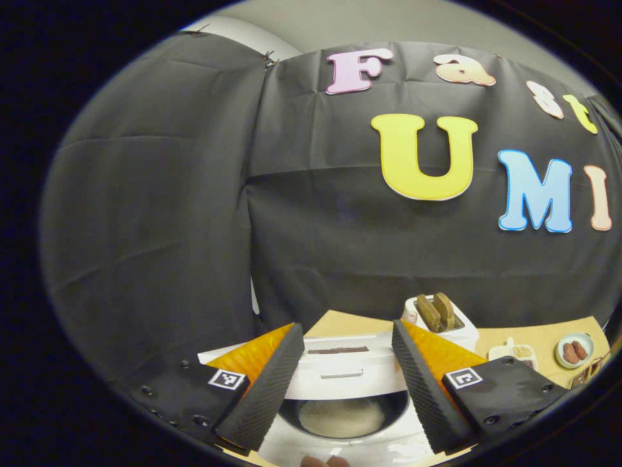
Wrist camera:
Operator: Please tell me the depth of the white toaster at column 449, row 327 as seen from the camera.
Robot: Around 352 mm.
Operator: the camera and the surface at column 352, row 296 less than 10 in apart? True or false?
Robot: False.
